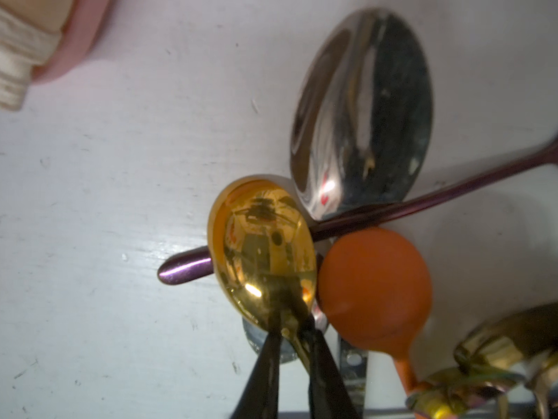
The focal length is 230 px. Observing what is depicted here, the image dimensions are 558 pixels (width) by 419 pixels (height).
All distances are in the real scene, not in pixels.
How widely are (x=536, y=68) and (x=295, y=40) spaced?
0.07 m

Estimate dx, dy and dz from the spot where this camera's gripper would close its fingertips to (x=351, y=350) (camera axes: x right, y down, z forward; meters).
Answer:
(0.025, 0.004, 0.001)

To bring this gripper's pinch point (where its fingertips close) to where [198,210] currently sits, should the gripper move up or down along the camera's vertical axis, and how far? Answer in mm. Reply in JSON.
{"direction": "up", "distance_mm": 50}

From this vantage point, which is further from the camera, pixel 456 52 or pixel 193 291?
pixel 193 291

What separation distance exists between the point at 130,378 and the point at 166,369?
0.02 metres

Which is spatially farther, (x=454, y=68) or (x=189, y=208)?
(x=189, y=208)

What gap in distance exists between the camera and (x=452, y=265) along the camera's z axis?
9.1cm

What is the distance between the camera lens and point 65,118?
0.09 metres

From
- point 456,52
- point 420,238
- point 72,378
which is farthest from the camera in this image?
point 72,378

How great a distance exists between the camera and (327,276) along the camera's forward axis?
84 millimetres

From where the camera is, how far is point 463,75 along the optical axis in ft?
0.23

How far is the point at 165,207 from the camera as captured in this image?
0.09m

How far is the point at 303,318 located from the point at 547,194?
9.5 cm

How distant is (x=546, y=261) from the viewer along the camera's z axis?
8.6 cm

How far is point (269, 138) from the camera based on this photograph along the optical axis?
0.08 metres

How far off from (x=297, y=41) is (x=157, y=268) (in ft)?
0.32

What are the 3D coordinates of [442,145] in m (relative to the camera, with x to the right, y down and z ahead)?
(0.056, -0.020, 0.077)

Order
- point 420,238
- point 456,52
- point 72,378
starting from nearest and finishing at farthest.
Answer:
point 456,52 → point 420,238 → point 72,378

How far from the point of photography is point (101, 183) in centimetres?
9.2

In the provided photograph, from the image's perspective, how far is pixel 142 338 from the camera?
0.12 meters

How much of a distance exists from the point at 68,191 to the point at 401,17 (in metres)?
0.13

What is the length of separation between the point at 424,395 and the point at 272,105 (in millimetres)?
115

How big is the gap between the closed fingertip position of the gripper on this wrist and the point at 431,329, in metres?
0.06

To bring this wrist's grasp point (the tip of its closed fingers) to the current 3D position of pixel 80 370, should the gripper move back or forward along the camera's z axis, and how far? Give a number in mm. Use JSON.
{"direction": "forward", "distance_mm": 32}

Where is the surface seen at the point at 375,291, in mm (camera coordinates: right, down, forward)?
(35, 27, 83)

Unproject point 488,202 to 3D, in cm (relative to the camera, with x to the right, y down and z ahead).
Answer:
(7.6, -0.2, 8.2)

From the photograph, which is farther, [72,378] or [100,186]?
[72,378]
